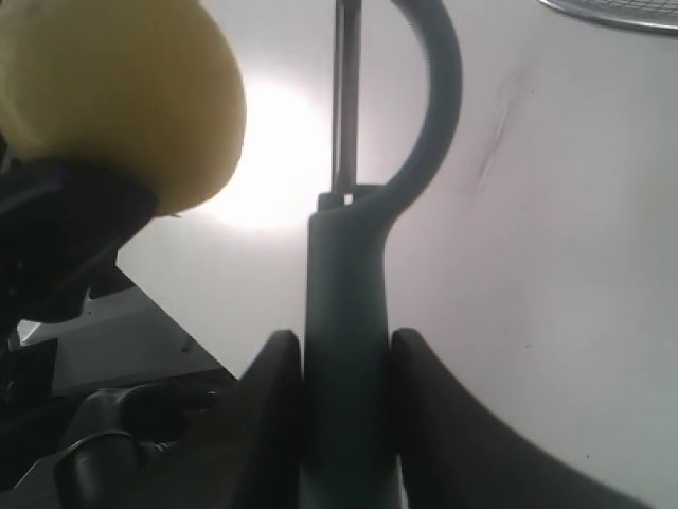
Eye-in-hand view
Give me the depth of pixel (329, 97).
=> 45.9 centimetres
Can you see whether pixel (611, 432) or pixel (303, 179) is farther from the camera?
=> Pixel (303, 179)
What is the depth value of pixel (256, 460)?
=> 7.3 centimetres
